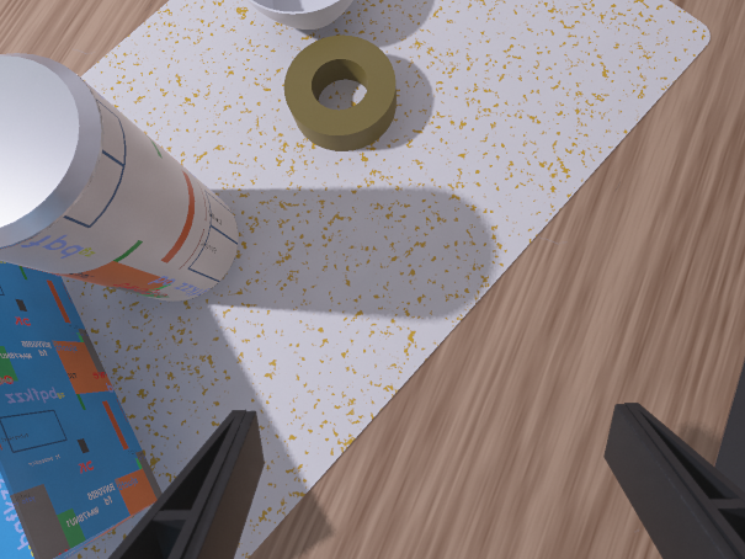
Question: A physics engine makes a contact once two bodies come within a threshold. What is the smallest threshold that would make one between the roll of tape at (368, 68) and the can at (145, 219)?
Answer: 60 mm

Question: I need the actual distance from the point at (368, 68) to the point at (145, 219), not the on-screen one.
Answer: 150 mm

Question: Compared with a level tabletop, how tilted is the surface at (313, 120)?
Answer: 0°

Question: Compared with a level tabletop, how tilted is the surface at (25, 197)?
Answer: 0°

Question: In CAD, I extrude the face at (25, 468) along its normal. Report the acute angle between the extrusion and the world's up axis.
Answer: 90°

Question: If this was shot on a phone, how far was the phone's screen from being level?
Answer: 11°

